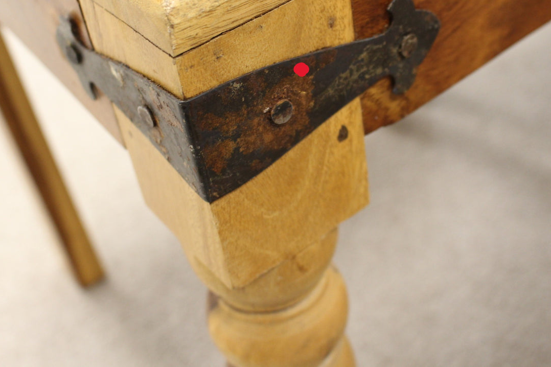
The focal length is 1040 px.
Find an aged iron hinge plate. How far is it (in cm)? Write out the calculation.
Pixel: (255, 99)
Opposite edges: (93, 96), (427, 52)
Size in pixels = sqrt((427 - 93)**2 + (96 - 52)**2) = 337 px
Actual size ~ 18.0 cm
Distance from the camera = focal length * actual size / size in pixels = 1040 * 18.0 / 337 = 55.5 cm
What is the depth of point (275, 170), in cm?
56.9
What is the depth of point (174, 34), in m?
0.51
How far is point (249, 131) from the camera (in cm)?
54.5
